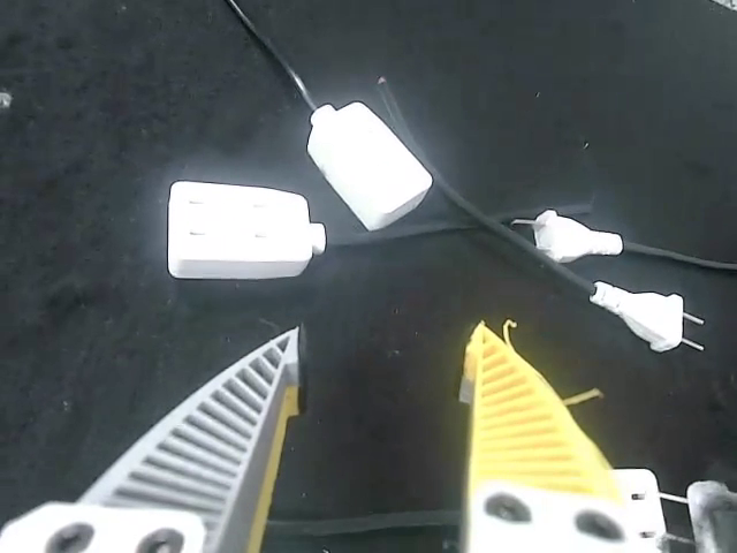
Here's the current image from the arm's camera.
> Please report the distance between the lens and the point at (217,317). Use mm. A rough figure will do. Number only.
183
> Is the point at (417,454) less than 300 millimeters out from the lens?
yes
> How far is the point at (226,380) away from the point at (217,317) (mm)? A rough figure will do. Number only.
86
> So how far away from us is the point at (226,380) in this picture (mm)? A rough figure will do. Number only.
101
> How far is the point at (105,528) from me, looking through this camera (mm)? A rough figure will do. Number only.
64
